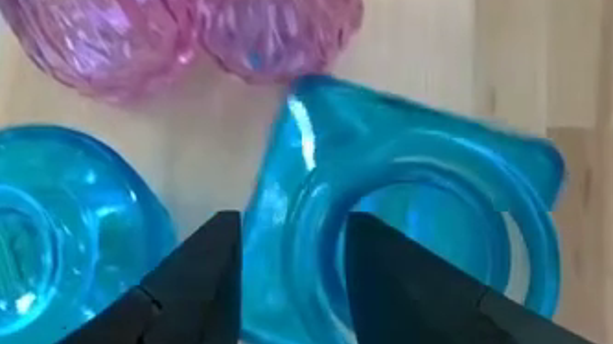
Q: Depth to the surface at [54, 229], please. Tell me briefly.
A: The surface at [54, 229] sits about 13.7 centimetres away.
Q: Which is at less depth: the surface at [407, 10] or the surface at [571, 289]? Tell me briefly.
A: Looks like the surface at [407, 10].
Q: Depth to the surface at [582, 76], please. Tell me briefly.
A: 39.0 centimetres from the camera.
Q: What distance is the surface at [245, 192] from the camera at? Tell me briefly.
A: Roughly 22.9 centimetres from the viewpoint.
Q: What's the straight distance from the surface at [571, 289] over to the surface at [407, 10]? Tell me briefly.
A: roughly 22.3 centimetres
